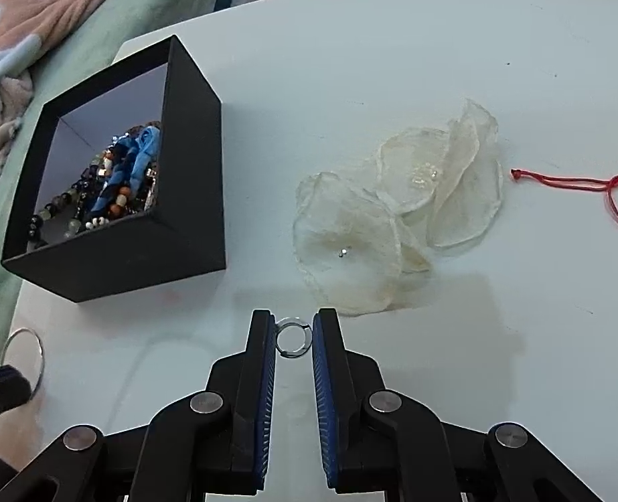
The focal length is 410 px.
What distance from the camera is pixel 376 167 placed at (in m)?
0.19

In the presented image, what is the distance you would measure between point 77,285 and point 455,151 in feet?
0.63

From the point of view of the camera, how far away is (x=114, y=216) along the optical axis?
184mm

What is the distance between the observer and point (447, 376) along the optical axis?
0.472 ft

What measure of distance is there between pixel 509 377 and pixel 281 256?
111mm

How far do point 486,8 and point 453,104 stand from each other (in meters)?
0.09

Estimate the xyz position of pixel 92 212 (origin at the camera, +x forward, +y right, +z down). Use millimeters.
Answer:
(178, -103, -17)

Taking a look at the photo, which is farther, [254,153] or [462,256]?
[254,153]

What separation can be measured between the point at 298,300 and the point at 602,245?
0.435ft

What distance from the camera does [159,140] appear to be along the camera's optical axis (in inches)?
6.26

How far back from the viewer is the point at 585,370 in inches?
4.92

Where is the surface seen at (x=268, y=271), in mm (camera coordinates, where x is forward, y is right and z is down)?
(187, -18, 9)

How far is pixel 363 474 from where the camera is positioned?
2.74 inches

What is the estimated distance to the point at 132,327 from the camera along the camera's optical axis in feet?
0.65

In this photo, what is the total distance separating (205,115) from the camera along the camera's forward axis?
213 millimetres

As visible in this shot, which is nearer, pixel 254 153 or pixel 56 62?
pixel 254 153

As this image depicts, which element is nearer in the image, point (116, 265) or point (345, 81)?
point (116, 265)

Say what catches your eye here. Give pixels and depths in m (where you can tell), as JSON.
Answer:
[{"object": "green cover", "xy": [72, 61], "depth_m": 0.361}, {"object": "small silver ring", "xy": [292, 337]}, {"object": "black open box", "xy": [183, 193], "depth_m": 0.170}, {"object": "thin silver bangle", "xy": [23, 350]}, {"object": "white table", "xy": [585, 360], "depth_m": 0.126}]
